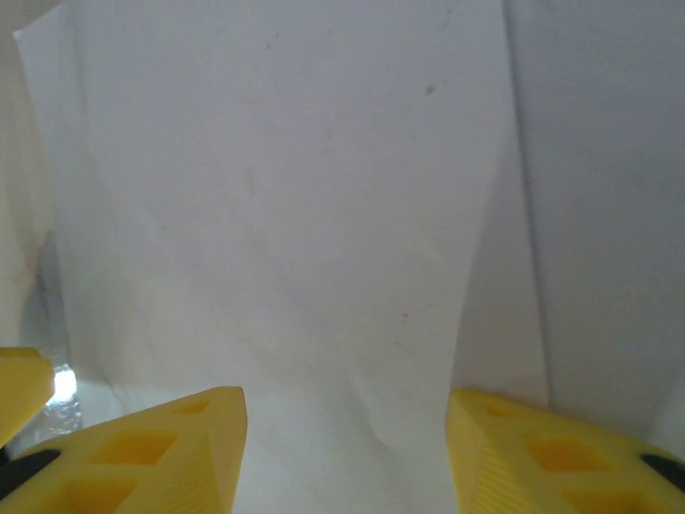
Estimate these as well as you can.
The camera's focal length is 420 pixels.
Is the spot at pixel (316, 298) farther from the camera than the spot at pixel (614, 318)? Yes
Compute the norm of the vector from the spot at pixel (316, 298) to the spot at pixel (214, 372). 5.4cm
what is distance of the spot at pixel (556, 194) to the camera 7.9cm
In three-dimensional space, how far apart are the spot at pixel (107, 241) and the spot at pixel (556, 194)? 17.0cm
